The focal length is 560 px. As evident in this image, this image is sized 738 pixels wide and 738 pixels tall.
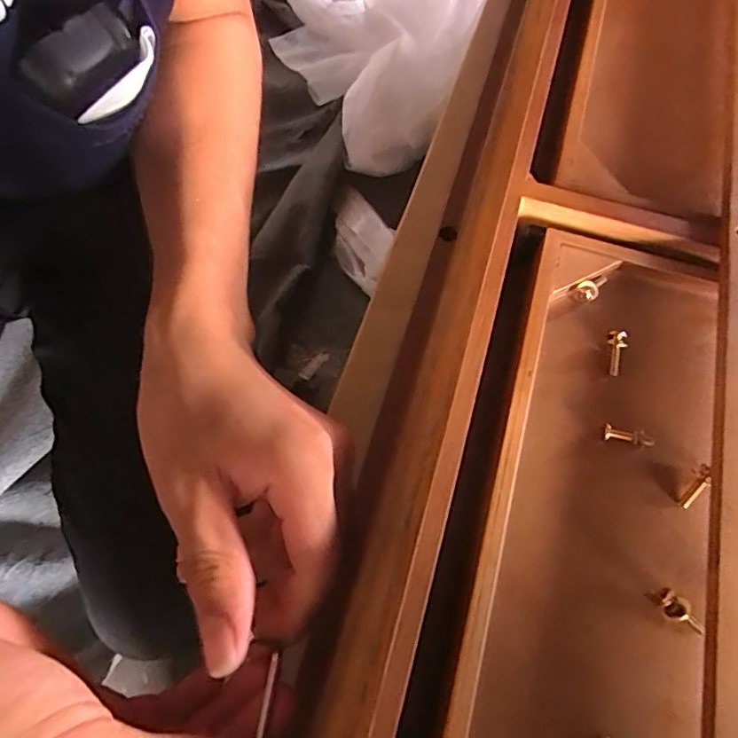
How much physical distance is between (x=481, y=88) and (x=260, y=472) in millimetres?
514

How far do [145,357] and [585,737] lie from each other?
11.92 inches

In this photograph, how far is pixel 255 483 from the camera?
0.218 meters

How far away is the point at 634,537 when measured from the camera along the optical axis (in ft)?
1.143

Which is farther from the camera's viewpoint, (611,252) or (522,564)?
(611,252)

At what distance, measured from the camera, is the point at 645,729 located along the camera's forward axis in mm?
302

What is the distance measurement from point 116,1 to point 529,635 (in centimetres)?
38.0

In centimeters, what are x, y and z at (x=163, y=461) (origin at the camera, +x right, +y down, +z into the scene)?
(-8.4, 3.8, 22.8)

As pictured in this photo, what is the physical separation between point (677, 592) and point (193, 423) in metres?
0.294

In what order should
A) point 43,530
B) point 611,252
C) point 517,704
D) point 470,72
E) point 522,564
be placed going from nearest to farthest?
point 517,704, point 522,564, point 611,252, point 470,72, point 43,530

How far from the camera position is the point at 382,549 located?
8.28 inches

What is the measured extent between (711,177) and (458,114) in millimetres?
256

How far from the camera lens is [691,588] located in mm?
327

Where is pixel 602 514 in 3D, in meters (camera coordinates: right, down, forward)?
(0.149, 0.093, 0.357)

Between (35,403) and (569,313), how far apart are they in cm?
66.3

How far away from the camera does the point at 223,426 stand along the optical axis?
0.734 ft

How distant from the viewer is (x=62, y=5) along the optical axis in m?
0.228

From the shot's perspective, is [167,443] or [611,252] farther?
[611,252]

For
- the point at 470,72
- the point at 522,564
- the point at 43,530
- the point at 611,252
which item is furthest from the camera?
the point at 43,530

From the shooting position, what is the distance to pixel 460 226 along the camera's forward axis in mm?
500

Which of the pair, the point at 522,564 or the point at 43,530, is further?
the point at 43,530

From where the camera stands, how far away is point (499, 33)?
0.615m

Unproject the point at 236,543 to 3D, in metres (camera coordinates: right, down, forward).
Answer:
(-0.051, 0.067, 0.216)
